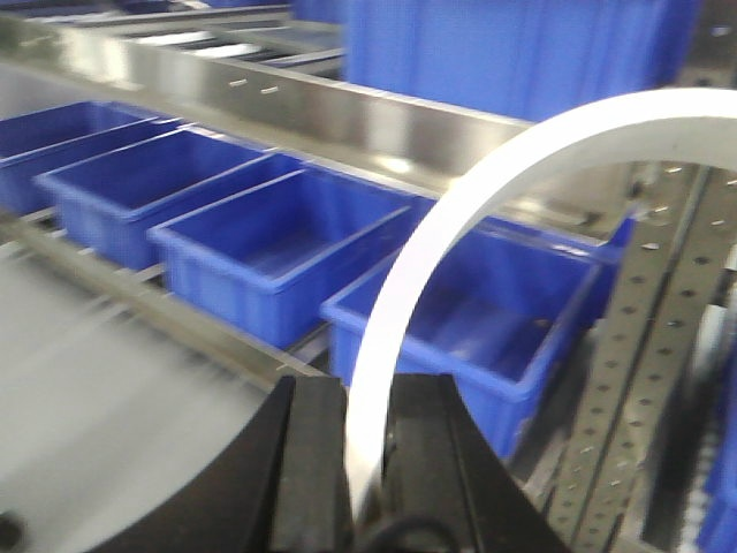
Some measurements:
the blue bin seen at (485, 335) z distance from camera:
1.165 m
the white curved PVC pipe seen at (392, 310) observed depth:
0.116 m
point (640, 457) depth estimate:
0.822 m
closer one (point (648, 414), point (191, 317)):
point (648, 414)
point (514, 504) depth value:
0.075 m
point (434, 385) depth estimate:
0.107 m
line length the blue bin seen at (485, 335) to the white curved PVC pipe seen at (392, 310):
1.092 m
